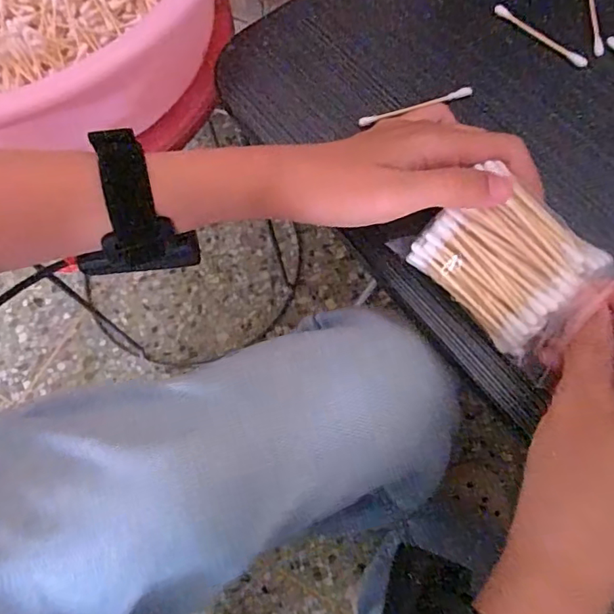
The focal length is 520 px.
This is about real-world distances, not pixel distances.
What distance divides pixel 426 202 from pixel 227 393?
0.454 ft

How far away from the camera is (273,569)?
2.209 feet

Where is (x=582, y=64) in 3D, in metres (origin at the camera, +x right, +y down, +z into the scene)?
(0.169, -0.149, 0.322)

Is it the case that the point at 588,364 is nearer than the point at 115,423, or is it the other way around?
the point at 588,364

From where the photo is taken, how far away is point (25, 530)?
10.82 inches

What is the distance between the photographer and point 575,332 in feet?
0.73

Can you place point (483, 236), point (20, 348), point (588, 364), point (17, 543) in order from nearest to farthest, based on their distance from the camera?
point (588, 364) → point (483, 236) → point (17, 543) → point (20, 348)

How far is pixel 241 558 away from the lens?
10.58 inches

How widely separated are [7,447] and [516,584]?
27.8cm

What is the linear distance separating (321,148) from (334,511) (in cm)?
18.6

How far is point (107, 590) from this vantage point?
0.27 meters

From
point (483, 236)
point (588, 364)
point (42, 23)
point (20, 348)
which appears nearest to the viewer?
point (588, 364)

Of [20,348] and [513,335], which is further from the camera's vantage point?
[20,348]

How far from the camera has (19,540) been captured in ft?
0.90

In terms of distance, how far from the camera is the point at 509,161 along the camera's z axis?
0.25m

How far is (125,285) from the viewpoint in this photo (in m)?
0.83

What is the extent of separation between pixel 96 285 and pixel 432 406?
0.70 metres

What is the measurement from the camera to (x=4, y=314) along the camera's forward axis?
2.709 ft

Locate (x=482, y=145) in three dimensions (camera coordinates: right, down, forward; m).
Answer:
(0.084, -0.077, 0.249)

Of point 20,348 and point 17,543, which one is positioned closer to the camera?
point 17,543

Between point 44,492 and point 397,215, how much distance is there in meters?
0.24

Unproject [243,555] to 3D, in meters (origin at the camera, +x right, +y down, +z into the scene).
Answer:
(-0.033, 0.129, 0.268)
